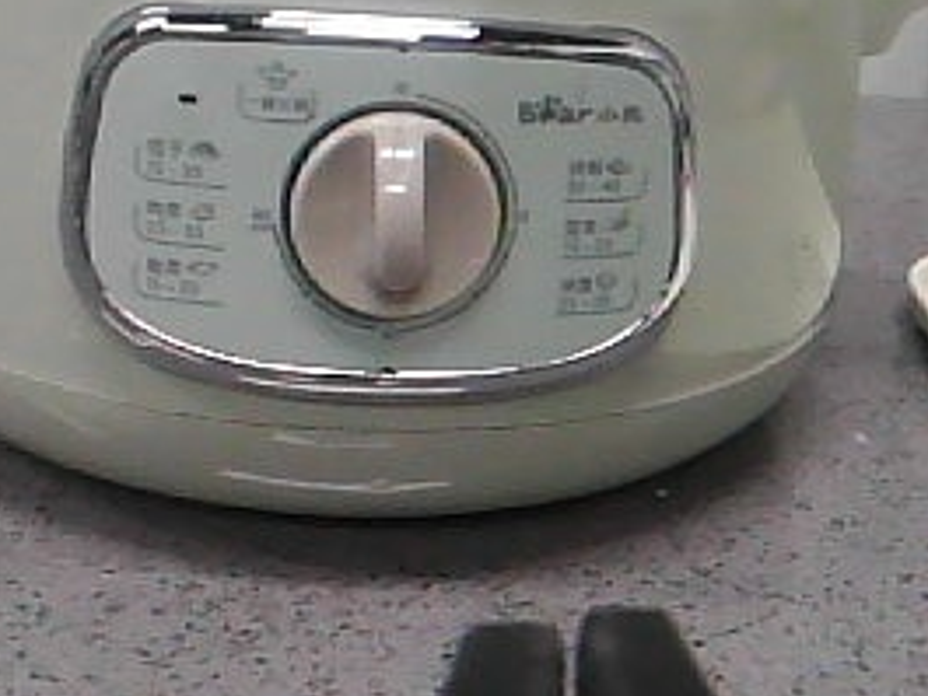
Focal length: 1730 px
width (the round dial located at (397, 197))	3.9 centimetres
